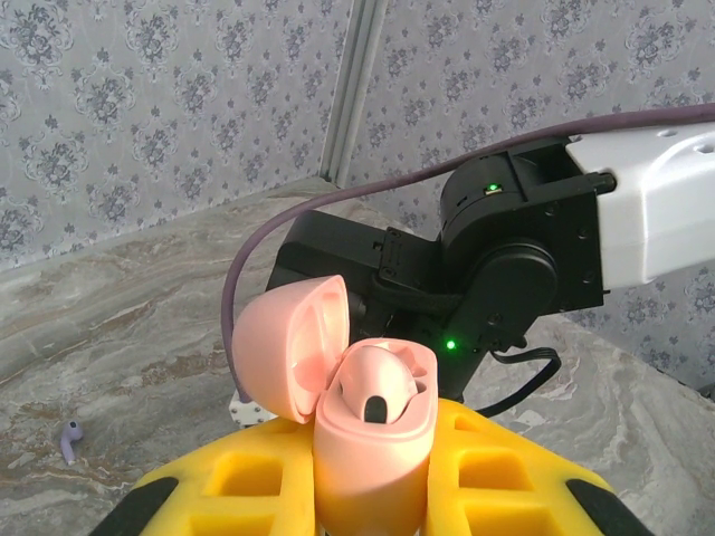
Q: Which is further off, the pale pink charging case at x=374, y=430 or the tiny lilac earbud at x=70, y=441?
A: tiny lilac earbud
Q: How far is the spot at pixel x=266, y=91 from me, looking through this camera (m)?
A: 0.662
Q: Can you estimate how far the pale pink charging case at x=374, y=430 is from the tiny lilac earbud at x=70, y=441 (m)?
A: 0.370
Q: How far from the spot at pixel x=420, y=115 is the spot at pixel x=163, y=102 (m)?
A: 0.411
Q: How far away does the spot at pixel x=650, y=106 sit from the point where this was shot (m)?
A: 0.563
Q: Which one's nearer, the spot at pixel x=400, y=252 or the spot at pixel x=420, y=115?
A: spot at pixel x=400, y=252
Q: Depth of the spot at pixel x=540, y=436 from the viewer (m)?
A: 0.457
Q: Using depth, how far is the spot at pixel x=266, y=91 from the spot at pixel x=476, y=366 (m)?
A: 0.574
